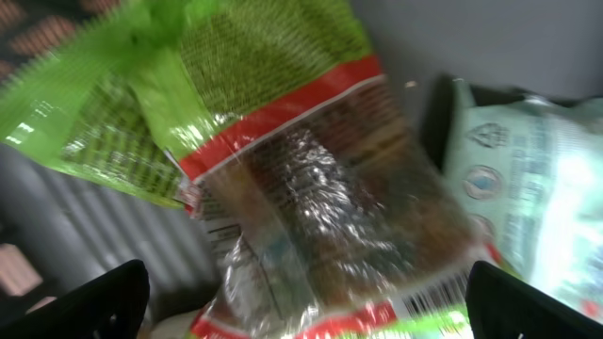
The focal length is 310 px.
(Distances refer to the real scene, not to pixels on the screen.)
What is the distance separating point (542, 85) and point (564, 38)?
0.060 feet

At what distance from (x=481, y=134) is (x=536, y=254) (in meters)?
0.048

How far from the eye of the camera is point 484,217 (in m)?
0.115

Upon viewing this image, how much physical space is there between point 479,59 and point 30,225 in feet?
0.780

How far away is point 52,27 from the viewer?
11.1 centimetres

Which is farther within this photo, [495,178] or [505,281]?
[495,178]

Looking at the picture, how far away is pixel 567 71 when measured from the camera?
122 mm

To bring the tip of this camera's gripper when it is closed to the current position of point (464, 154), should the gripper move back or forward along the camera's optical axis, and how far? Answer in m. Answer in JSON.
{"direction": "forward", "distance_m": 0.022}

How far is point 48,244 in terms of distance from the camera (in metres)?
0.170

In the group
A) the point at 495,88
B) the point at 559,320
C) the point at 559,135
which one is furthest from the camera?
the point at 495,88

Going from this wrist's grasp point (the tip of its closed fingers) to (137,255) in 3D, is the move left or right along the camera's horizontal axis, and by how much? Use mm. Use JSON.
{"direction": "left", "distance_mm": 95}

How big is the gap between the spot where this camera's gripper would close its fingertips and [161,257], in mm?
113

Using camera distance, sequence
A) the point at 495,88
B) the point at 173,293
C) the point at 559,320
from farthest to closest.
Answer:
the point at 173,293 > the point at 495,88 > the point at 559,320

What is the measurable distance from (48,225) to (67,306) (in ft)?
0.456

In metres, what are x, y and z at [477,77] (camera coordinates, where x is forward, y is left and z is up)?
(0.128, -0.073, 0.039)

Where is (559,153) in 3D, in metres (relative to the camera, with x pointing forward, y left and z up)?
(0.106, -0.090, 0.006)

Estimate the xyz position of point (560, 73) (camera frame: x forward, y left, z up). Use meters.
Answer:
(0.123, -0.105, 0.039)

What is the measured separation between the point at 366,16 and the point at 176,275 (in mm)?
167

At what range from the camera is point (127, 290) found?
82mm

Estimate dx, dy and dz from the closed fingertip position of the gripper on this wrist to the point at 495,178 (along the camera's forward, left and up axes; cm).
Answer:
(1.7, -7.2, 3.1)

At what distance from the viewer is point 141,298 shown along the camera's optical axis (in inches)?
3.50

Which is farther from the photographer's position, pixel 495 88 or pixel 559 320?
pixel 495 88

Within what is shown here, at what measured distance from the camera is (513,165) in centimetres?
11.0

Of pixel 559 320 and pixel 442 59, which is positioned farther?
pixel 442 59

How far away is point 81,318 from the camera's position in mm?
67

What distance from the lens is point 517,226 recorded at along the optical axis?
0.111 meters

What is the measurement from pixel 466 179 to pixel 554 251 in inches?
1.54
